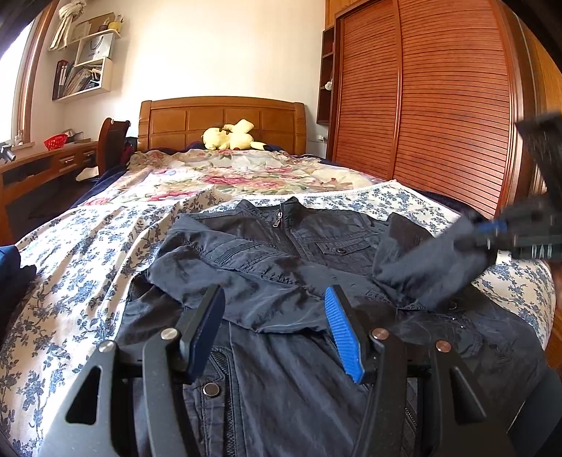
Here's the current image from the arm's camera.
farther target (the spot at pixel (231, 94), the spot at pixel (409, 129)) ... The spot at pixel (231, 94).
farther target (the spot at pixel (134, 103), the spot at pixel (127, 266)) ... The spot at pixel (134, 103).
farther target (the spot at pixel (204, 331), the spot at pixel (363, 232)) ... The spot at pixel (363, 232).
